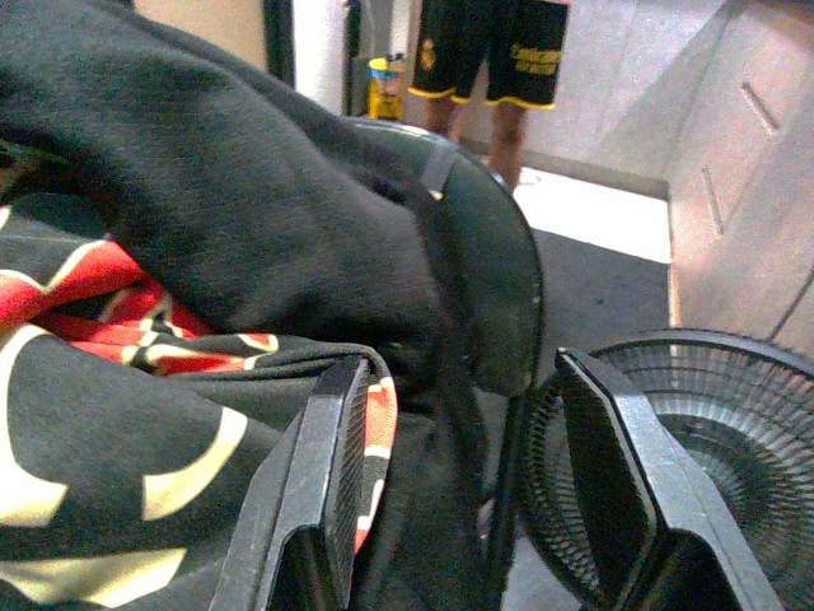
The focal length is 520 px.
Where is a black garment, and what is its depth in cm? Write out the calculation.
Position in the image: (522, 32)
Endpoints: (419, 45), (560, 55)
Size in the image = √((560 − 419)² + (55 − 45)²) = 141 px
Physical size ≈ 29.4 cm
Distance = focal length × physical size ÷ size in the image = 520 × 29.4 ÷ 141 = 108.4 cm
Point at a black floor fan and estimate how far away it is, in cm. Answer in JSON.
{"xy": [733, 397], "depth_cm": 45.5}
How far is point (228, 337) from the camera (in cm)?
13.4
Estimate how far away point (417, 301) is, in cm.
15.9
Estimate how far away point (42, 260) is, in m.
0.115
